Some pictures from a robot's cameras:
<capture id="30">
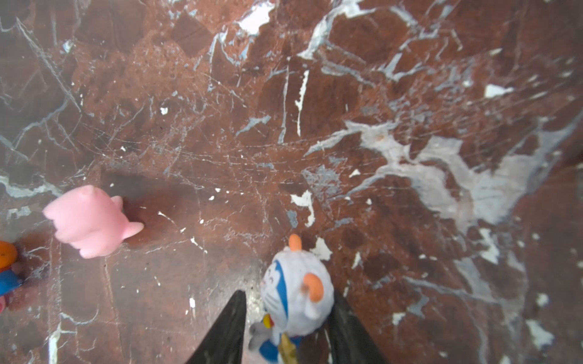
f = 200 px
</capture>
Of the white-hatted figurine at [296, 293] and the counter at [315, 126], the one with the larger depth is the counter.
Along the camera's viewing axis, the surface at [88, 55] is 6.4 inches out.
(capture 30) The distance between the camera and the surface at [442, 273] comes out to 3.3 inches.
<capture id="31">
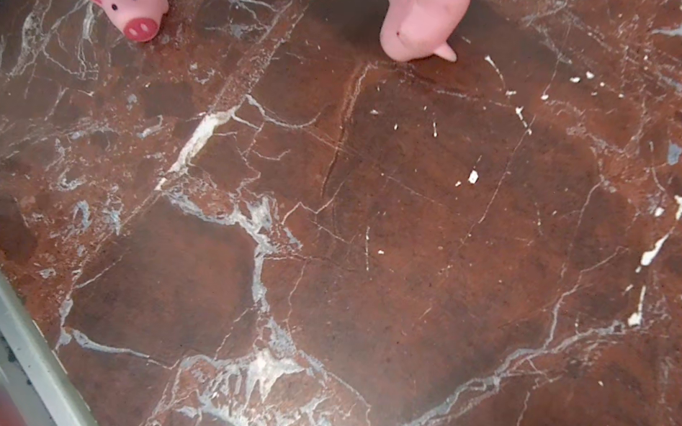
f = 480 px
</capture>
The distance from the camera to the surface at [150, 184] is 10.5 inches.
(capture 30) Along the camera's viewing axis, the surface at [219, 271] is 4.6 inches out.
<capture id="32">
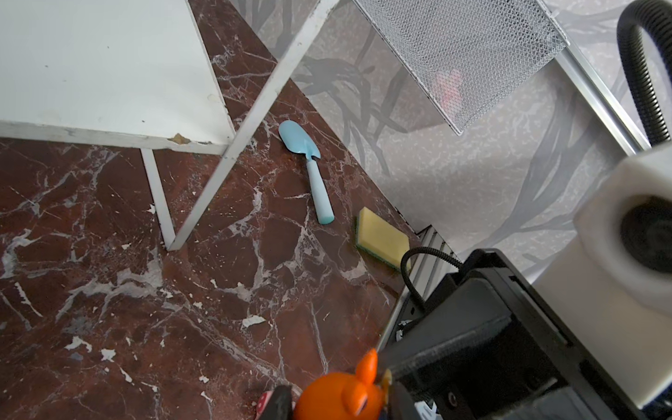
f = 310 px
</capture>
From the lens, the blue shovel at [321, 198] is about 19.7 inches away.
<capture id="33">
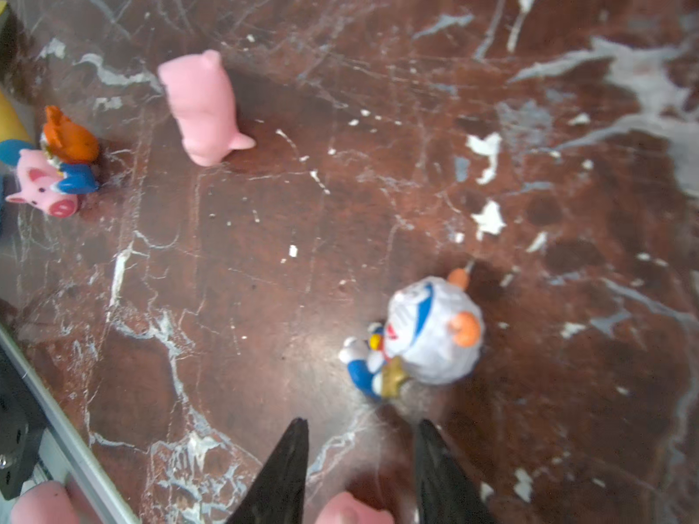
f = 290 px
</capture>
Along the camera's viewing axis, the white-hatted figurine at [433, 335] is 3.2 inches out.
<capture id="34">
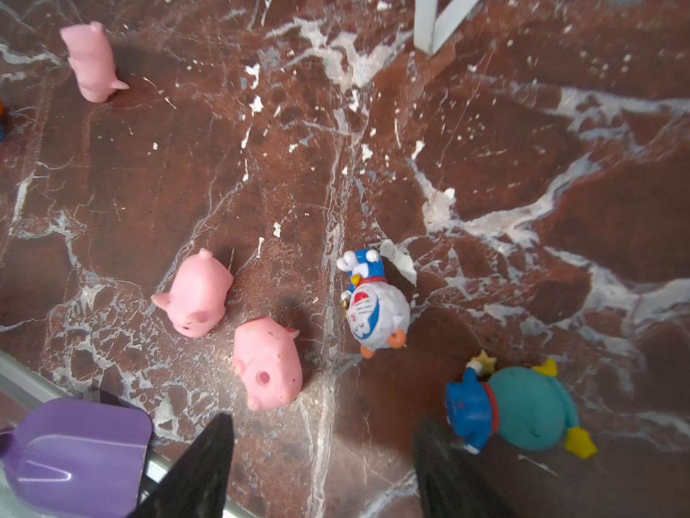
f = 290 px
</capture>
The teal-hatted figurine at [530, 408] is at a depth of 4.8 inches.
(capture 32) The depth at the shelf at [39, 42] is 7.3 inches.
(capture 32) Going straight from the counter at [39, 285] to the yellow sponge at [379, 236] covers 17.0 inches.
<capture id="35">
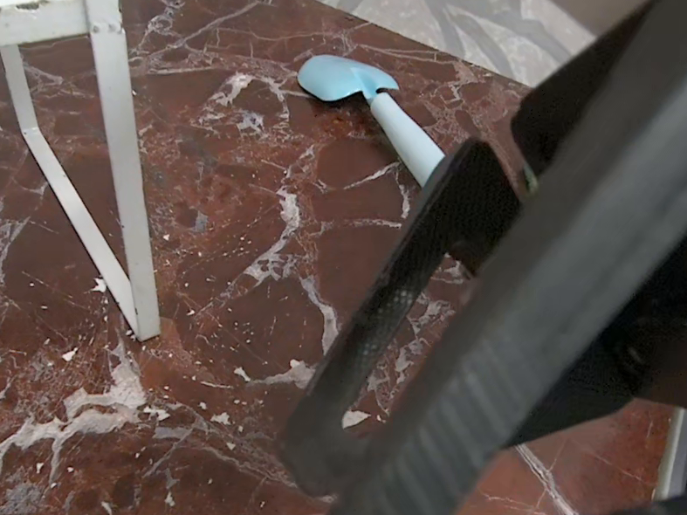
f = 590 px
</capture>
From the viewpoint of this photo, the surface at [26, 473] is 9.7 inches away.
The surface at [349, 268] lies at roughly 14.7 inches from the camera.
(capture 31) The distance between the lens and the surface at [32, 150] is 12.1 inches.
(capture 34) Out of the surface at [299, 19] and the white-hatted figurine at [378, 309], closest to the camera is the white-hatted figurine at [378, 309].
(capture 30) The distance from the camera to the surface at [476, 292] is 3.2 inches.
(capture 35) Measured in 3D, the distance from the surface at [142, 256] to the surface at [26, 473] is 4.2 inches.
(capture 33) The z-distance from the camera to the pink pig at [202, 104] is 4.9 inches.
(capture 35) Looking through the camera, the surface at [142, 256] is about 10.7 inches away.
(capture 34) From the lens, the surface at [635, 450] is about 5.2 inches away.
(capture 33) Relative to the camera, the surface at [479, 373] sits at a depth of 4.0 inches.
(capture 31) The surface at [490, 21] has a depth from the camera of 8.8 inches.
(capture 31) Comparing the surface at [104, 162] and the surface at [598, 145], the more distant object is the surface at [104, 162].
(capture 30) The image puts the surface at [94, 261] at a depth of 5.9 inches.
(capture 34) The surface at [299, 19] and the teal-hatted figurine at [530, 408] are 9.4 inches apart.
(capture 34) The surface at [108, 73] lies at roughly 7.8 inches from the camera.
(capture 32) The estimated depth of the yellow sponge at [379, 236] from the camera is 21.6 inches.
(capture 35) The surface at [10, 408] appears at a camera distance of 10.6 inches.
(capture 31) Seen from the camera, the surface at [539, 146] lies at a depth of 7.6 inches.
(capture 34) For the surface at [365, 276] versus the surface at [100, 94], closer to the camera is the surface at [365, 276].
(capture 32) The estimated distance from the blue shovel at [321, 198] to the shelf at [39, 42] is 13.9 inches.
